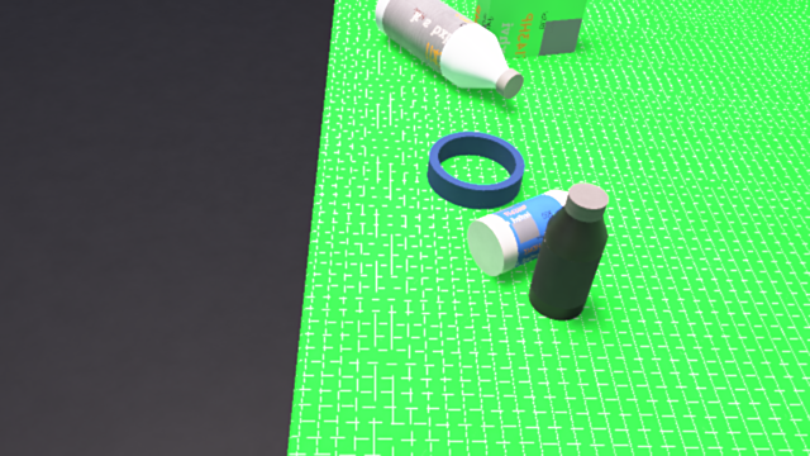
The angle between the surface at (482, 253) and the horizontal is 90 degrees.
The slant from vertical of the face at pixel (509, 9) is 0 degrees.
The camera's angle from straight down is 48 degrees.
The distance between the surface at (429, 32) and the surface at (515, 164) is 21cm.
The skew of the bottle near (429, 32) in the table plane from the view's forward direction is 42 degrees.
